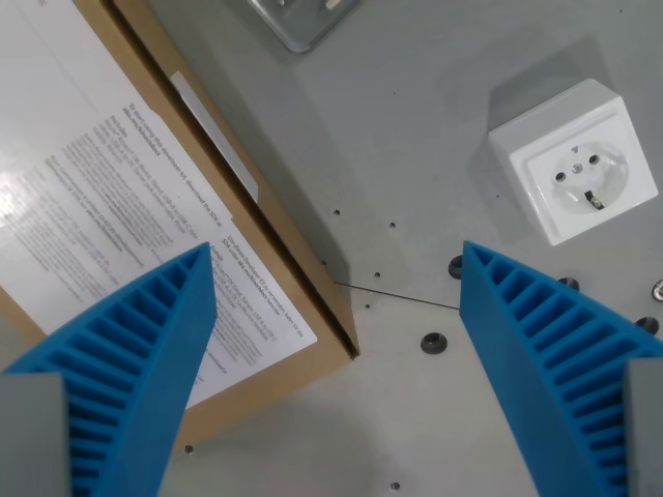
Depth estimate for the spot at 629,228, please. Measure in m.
0.398m
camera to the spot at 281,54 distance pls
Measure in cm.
34.9cm
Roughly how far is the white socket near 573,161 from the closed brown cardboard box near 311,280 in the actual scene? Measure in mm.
156mm
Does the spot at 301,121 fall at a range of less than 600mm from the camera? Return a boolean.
true
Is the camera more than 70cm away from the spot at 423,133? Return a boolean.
false
